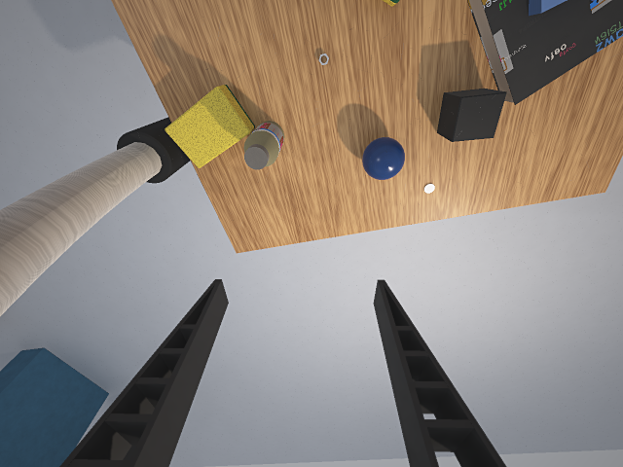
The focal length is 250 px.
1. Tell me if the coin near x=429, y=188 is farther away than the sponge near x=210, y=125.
Yes
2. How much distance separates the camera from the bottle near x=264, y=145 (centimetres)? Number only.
33.4
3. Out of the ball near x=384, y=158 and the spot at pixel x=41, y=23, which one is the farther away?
spot at pixel x=41, y=23
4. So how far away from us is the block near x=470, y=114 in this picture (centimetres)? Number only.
34.6
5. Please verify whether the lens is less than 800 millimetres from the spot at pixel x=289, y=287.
No
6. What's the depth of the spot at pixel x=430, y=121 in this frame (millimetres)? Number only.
406
